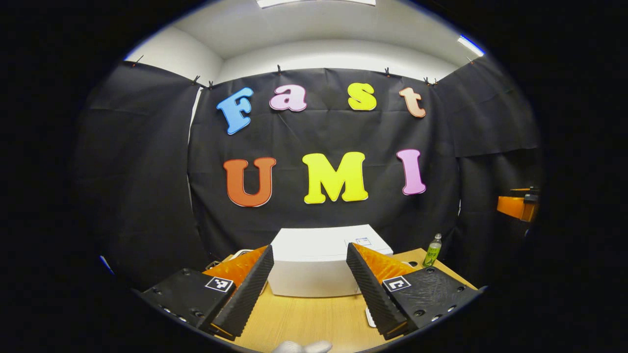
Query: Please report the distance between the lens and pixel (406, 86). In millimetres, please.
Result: 804 mm
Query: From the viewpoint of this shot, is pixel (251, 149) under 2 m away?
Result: Yes
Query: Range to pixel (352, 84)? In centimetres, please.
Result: 82.6 cm
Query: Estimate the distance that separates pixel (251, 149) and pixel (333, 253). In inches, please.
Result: 27.9 in
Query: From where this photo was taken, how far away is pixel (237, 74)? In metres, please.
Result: 0.824 m
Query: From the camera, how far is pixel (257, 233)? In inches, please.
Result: 30.5 in
